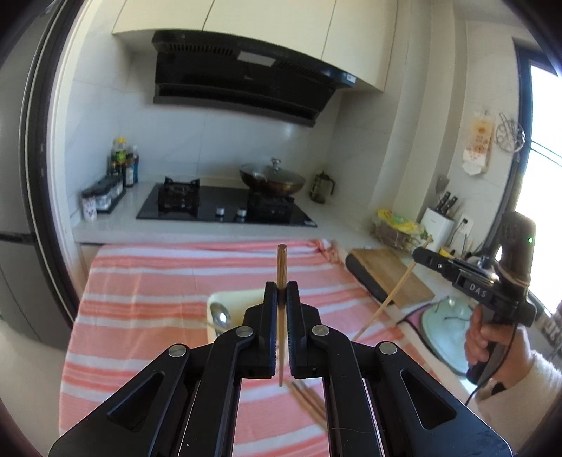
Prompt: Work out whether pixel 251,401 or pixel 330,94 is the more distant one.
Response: Pixel 330,94.

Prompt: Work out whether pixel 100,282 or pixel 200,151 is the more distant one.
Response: Pixel 200,151.

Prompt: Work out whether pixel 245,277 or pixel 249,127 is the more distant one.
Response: Pixel 249,127.

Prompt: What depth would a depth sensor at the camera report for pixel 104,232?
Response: 55.1 cm.

